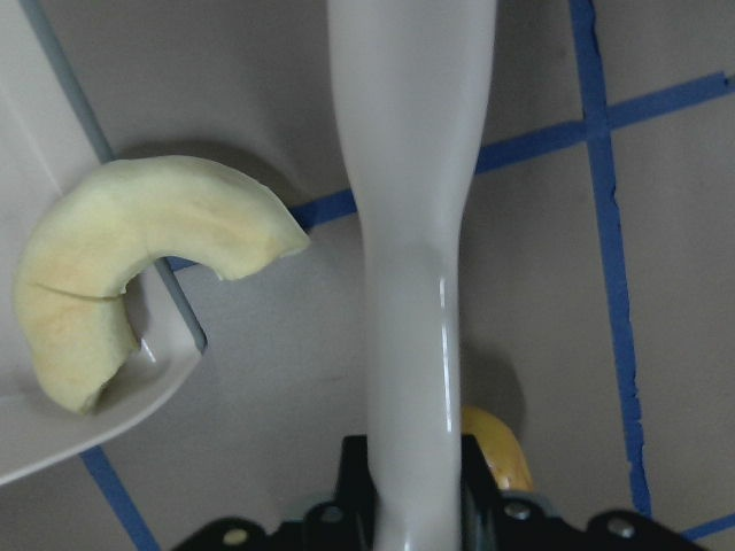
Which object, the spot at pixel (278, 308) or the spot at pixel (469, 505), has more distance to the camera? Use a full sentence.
Out of the spot at pixel (278, 308) and the spot at pixel (469, 505), the one further from the camera is the spot at pixel (278, 308).

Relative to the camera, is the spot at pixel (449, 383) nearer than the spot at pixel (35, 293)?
Yes

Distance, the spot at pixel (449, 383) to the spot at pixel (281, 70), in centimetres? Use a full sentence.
The direct distance between the spot at pixel (449, 383) and the spot at pixel (281, 70) works out to 12.6 centimeters.

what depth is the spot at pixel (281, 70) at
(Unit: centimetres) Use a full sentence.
The spot at pixel (281, 70) sits 18.8 centimeters from the camera.

